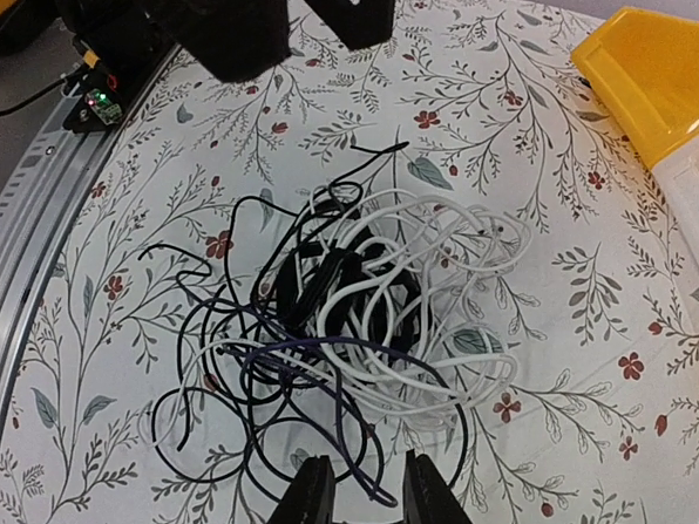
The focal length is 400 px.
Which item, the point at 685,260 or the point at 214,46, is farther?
the point at 685,260

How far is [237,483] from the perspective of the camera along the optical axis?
170 millimetres

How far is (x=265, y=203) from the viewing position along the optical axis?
238 millimetres

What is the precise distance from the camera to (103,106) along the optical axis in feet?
0.93

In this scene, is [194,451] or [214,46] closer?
[214,46]

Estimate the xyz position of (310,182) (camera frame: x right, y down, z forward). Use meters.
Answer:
(-0.025, -0.050, 0.248)

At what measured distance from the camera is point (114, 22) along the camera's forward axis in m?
0.28

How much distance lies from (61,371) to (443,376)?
9.04 inches

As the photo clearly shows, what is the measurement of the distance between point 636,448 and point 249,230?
25.4 centimetres

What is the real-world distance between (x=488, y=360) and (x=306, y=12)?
0.36 meters

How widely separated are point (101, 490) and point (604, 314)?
0.986 feet

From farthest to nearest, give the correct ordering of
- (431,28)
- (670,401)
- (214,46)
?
(431,28)
(670,401)
(214,46)

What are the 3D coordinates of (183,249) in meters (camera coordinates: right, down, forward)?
(-0.103, -0.008, 0.233)

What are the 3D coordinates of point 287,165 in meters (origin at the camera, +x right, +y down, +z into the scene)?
(-0.041, -0.063, 0.256)

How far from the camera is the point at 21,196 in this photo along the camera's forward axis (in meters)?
0.28

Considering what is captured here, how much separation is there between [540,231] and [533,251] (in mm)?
15

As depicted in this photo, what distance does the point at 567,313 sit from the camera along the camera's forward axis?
0.641 feet

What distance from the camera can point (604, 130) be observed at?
0.836 feet

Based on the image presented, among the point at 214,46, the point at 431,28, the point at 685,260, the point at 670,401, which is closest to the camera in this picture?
the point at 214,46

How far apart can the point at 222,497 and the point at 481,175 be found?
238mm

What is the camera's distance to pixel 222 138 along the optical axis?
0.27 m

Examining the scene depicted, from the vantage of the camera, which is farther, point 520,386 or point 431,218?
point 431,218

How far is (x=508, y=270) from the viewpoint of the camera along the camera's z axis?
21.1 cm
